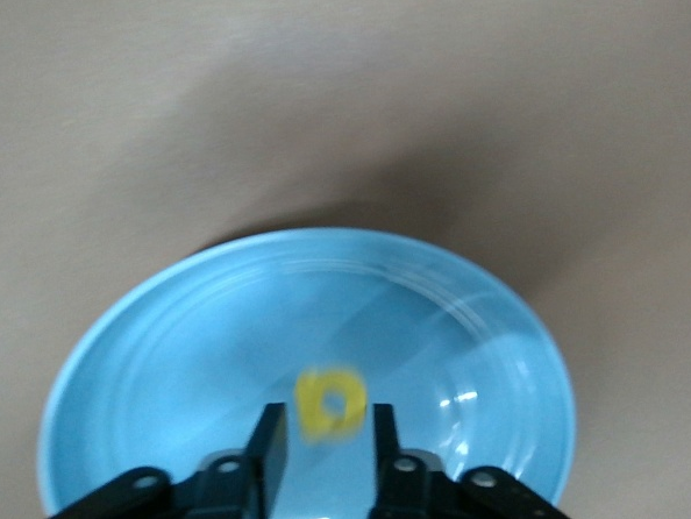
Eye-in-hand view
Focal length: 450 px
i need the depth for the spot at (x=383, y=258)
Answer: 15.4 cm.
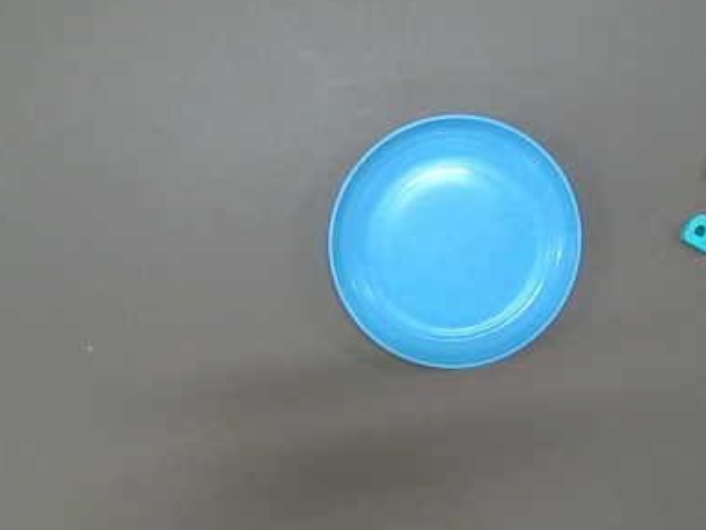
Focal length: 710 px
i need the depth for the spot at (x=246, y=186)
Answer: 58.1 cm.
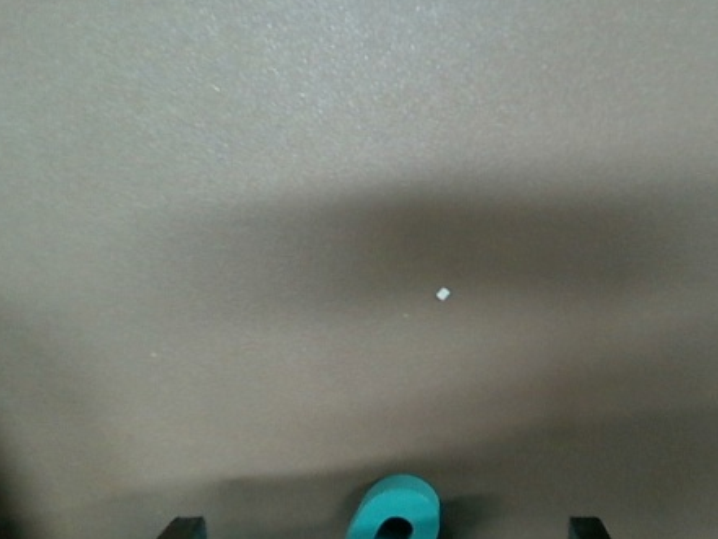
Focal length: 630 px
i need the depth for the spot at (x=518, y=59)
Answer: 14.5 cm.
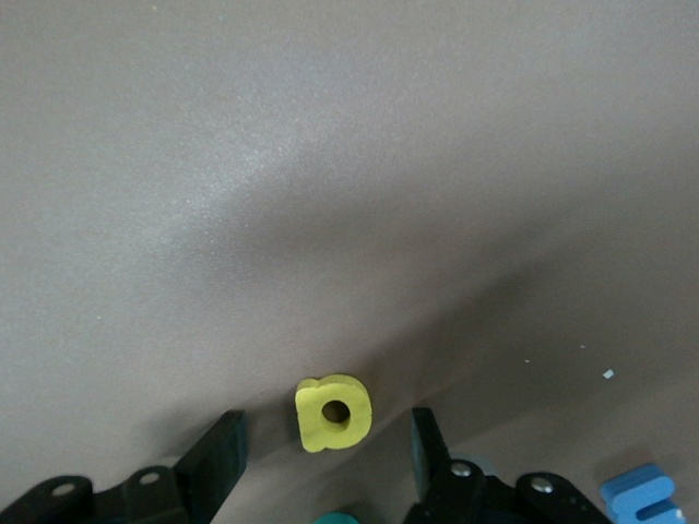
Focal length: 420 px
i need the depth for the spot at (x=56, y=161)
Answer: 13.7 cm.
